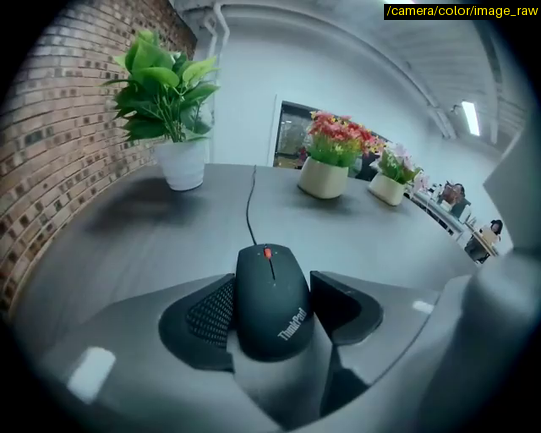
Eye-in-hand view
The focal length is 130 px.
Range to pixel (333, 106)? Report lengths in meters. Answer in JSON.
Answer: {"estimate_m": 1.59}
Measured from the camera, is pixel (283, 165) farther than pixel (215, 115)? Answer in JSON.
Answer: {"estimate": true}
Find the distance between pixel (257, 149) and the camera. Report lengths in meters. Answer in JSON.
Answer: {"estimate_m": 1.87}
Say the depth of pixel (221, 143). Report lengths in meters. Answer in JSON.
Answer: {"estimate_m": 1.72}
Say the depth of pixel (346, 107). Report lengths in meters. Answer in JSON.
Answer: {"estimate_m": 1.60}
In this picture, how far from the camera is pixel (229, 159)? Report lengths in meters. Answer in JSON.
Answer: {"estimate_m": 1.87}
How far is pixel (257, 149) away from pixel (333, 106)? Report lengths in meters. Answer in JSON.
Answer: {"estimate_m": 1.47}
